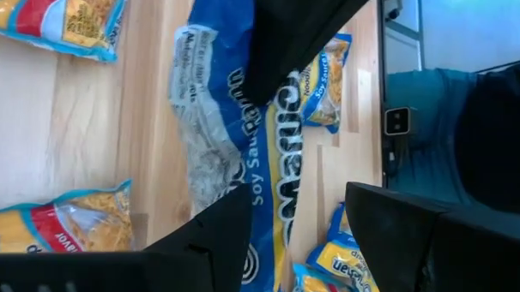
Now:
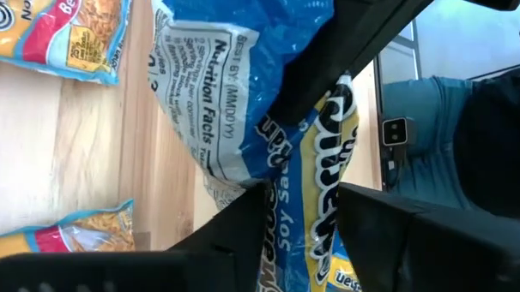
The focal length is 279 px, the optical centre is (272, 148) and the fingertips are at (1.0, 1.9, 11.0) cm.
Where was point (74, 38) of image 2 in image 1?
[70, 10]
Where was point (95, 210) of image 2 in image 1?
[92, 189]
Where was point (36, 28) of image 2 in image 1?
out of view
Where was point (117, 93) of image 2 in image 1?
[115, 72]
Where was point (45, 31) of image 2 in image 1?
[39, 1]
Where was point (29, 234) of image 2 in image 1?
[25, 211]
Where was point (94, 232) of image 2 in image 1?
[91, 211]
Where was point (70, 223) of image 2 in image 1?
[66, 202]
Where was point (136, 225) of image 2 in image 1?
[133, 206]
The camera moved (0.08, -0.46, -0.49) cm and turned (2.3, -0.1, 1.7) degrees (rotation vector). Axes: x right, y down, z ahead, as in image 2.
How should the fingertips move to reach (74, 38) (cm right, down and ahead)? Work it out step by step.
In image 1: (70, 10)
Lens distortion: small
Corrected for the turn = (70, 10) rotated by (-2.3, 0.1, -1.7) degrees = (71, 30)
Parallax in y = 30 - 38 = -8 px, too small to triangulate
Depth ≈ 23.9 cm
Right of the camera ≈ -17.3 cm
Down from the camera ≈ -9.6 cm
From the fingertips = (right, down, depth) - fingertips = (-17.3, -9.6, 23.9) - (1.0, 1.9, 11.0) = (-18.3, -11.5, 12.9) cm
Between the fingers? no
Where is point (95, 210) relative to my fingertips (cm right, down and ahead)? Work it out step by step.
In image 1: (92, 189)
Lens distortion: small
Corrected for the turn = (92, 189) rotated by (-2.3, 0.1, -1.7) degrees = (93, 206)
Parallax in y = 206 - 210 = -4 px, too small to triangulate
Depth ≈ 24.7 cm
Right of the camera ≈ -15.9 cm
Down from the camera ≈ 5.6 cm
From the fingertips = (right, down, depth) - fingertips = (-15.9, 5.6, 24.7) - (1.0, 1.9, 11.0) = (-16.9, 3.7, 13.7) cm
Between the fingers? no
